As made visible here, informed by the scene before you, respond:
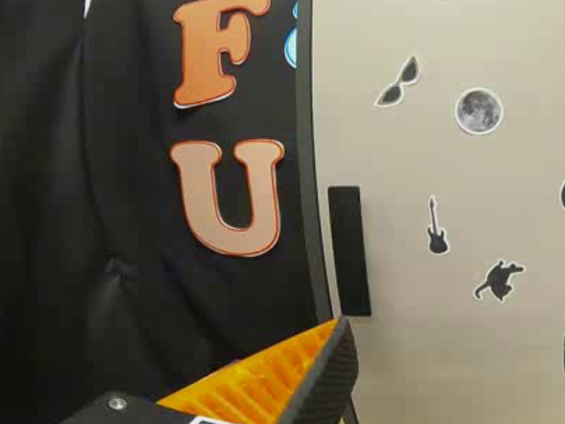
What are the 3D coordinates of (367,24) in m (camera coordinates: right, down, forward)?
(0.075, -0.213, 0.415)

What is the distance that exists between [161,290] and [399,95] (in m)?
0.94

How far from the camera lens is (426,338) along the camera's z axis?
44.1 cm

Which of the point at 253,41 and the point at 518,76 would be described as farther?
the point at 253,41

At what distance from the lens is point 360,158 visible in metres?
0.43

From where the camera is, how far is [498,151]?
15.40 inches

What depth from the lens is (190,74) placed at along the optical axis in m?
1.08

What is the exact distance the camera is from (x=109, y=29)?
1.14m

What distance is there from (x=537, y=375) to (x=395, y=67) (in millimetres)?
402

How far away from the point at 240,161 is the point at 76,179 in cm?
47.3

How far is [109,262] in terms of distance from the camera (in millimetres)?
1152

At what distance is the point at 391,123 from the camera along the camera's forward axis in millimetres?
420

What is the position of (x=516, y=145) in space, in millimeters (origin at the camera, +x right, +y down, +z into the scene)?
(219, -69, 385)

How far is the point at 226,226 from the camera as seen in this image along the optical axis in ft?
3.55

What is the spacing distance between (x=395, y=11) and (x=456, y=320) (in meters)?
0.36

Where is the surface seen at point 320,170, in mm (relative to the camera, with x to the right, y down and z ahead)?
(37, -46, 448)

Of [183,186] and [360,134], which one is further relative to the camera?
[183,186]

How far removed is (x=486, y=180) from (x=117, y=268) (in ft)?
3.32

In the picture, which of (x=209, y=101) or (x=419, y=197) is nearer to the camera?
(x=419, y=197)

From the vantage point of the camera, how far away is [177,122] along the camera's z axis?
3.620 feet

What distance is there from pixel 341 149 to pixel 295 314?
69.6cm
